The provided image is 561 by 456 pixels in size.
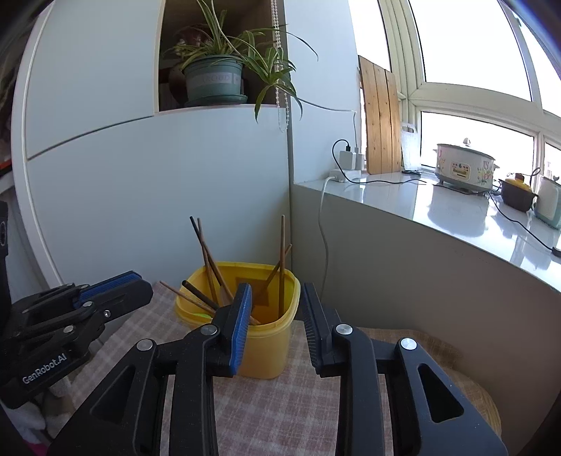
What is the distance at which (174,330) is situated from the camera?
0.34m

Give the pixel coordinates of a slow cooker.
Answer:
[463, 165]

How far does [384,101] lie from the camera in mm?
633

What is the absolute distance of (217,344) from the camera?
0.07 meters

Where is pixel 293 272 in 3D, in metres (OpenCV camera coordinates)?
(0.052, 0.120, 0.655)

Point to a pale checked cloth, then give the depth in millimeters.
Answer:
(281, 414), 207 millimeters

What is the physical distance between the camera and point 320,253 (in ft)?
1.71

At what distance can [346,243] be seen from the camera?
43.9 centimetres

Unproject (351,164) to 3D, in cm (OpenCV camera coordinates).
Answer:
(21.2, -19.3, 56.5)

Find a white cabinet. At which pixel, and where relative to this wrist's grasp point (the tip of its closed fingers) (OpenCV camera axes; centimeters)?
(158,175), offset (-23.3, -14.8, 24.0)

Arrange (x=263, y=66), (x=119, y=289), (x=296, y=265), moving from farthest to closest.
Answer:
1. (x=296, y=265)
2. (x=263, y=66)
3. (x=119, y=289)

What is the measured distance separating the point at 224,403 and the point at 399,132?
1019mm

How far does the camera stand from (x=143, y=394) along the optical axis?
0.04 m

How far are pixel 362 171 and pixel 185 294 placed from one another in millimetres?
673

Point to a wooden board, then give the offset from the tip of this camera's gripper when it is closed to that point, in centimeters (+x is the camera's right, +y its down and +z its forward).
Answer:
[380, 123], offset (37.9, -43.5, 51.9)

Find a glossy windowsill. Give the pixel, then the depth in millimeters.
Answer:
[438, 207], 365 millimeters

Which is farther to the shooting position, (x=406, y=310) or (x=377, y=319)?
(x=377, y=319)

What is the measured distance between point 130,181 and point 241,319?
389 millimetres

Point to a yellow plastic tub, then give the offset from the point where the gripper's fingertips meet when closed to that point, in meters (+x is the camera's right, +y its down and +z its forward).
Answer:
(267,354), offset (-0.012, 0.105, 0.093)

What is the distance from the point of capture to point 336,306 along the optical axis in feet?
1.65

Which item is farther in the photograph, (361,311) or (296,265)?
(296,265)

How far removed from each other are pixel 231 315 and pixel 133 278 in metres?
0.09

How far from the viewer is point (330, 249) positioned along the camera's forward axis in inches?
19.01
